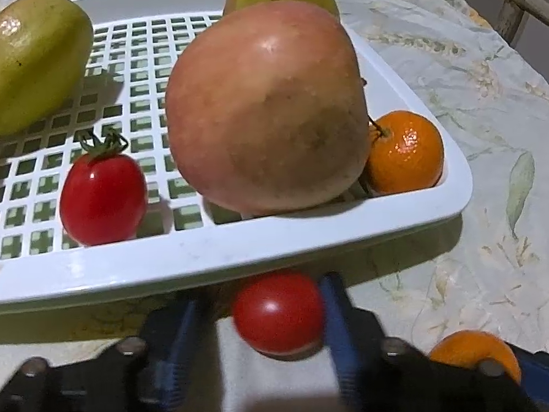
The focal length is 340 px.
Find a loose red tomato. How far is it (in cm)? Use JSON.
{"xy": [277, 314], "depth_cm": 9.7}
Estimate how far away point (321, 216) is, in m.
0.108
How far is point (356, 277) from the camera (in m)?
0.131
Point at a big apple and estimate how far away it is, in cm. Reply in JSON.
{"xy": [266, 107], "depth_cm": 8.6}
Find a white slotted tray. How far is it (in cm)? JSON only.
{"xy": [157, 273], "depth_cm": 8.9}
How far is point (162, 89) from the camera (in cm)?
18.8
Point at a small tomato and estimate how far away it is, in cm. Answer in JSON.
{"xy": [102, 196], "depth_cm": 10.0}
